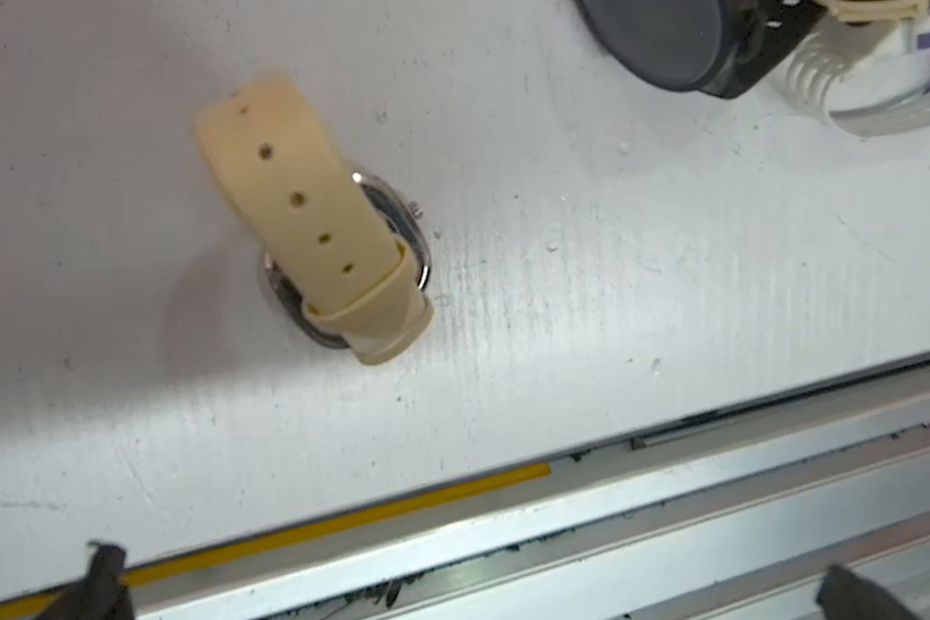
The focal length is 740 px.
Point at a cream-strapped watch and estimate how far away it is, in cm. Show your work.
Location: (311, 229)
Endpoints: (266, 264), (367, 175)
Span in pixels = √((367 − 266)² + (264 − 175)²) = 135 px
True span ≈ 1.8 cm
Distance = focal length × true span ÷ span in pixels = 740 × 1.8 ÷ 135 = 9.9 cm
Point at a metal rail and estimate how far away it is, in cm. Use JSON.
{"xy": [664, 467], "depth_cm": 20.5}
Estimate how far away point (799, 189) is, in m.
0.20
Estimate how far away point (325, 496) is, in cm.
17.7
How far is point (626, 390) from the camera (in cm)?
19.7
